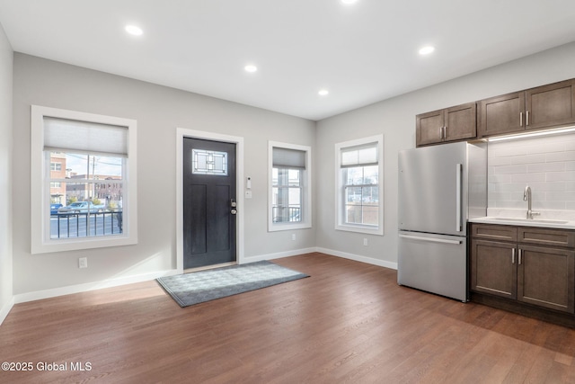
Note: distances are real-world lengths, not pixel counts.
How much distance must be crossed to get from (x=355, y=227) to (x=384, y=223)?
62cm

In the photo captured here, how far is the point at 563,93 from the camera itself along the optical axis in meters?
2.77

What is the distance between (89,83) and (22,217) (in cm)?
176

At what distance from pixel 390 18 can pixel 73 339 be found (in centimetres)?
394

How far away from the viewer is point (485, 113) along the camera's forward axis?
3262 millimetres

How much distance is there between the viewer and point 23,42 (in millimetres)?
2975

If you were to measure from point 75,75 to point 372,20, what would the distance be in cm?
350

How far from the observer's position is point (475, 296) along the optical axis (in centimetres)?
322

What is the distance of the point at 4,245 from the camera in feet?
9.39

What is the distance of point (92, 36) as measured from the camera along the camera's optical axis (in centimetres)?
286

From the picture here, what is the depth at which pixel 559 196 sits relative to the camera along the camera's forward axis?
306 cm

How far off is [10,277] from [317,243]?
471 centimetres

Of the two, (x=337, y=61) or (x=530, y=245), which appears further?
(x=337, y=61)

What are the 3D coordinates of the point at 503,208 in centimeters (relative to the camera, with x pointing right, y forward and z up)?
(262, 344, -20)

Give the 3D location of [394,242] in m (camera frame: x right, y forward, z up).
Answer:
(1.75, 4.61, -0.82)

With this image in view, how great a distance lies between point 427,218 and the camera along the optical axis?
3541mm

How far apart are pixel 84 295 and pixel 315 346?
9.48 ft

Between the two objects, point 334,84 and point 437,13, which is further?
point 334,84

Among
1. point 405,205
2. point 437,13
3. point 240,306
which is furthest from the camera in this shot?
point 405,205

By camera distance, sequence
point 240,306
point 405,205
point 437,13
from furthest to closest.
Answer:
point 405,205
point 240,306
point 437,13

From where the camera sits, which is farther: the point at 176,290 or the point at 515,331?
the point at 176,290

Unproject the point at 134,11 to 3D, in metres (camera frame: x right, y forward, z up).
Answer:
(-1.34, 2.49, 1.58)

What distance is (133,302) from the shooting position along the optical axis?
3.18m
